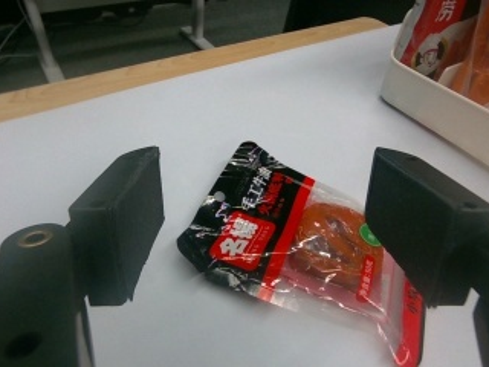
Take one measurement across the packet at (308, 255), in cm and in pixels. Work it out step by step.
Physical size ≈ 15.6 cm
Opposite edges: (207, 197), (422, 322)
Apparent size = √((422 − 207)² + (322 − 197)²) = 249 px
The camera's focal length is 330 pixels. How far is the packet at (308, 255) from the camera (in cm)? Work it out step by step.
Distance = focal length × physical size / apparent size = 330 × 15.6 / 249 = 20.7 cm
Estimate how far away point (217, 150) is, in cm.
29.0
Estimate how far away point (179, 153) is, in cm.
28.1
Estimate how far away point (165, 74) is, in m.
0.380
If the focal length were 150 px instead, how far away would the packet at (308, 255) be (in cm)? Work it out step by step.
Distance = focal length × physical size / apparent size = 150 × 15.6 / 249 = 9.4 cm
